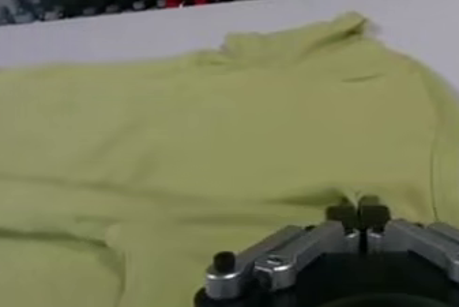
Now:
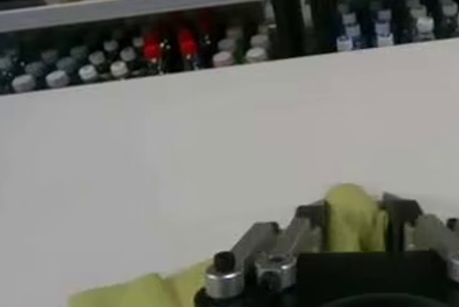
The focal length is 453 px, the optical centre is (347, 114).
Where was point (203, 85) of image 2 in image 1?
[205, 14]
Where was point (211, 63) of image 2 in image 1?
hidden
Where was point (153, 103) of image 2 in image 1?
[173, 23]
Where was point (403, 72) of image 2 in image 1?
[329, 8]
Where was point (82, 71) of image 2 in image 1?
hidden
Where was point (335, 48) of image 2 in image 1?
hidden
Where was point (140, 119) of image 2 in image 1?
[165, 31]
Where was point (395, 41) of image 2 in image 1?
hidden
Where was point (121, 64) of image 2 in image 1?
hidden
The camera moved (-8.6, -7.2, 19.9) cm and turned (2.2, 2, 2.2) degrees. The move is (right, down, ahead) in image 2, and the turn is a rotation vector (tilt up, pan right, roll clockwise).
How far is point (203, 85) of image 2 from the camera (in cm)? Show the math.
In image 1: (205, 14)
Lens distortion: small
Corrected for the turn = (205, 14) rotated by (-2.2, -2, -2.2) degrees = (185, 37)
Disparity in y = 37 - 85 = -48 px
Pixels from centre = 37 - 114 = -77 px
Depth = (focal length × move down - pixels from centre × move ahead) / disparity = (453 × (-7.2) - (-77) × 19.9) / (-48) = (-3261.6 - (-1532.3)) / (-48) = -1729.3 / (-48) = 36.0 cm
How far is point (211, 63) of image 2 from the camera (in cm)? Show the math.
In image 1: hidden, so can't triangulate
Depth by eye ≈ 95.0 cm
